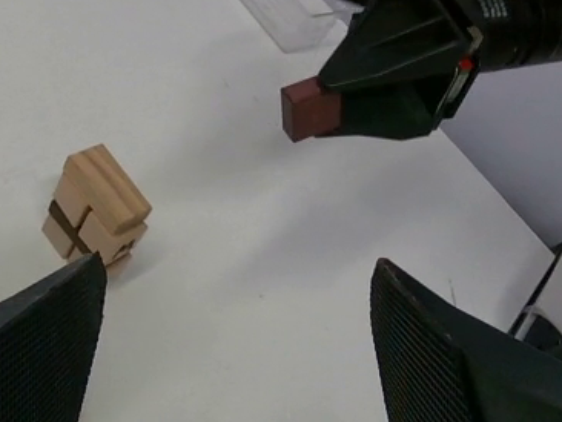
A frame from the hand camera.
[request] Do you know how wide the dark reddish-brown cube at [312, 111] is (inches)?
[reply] 1.3
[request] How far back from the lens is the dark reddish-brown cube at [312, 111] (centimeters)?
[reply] 31.8
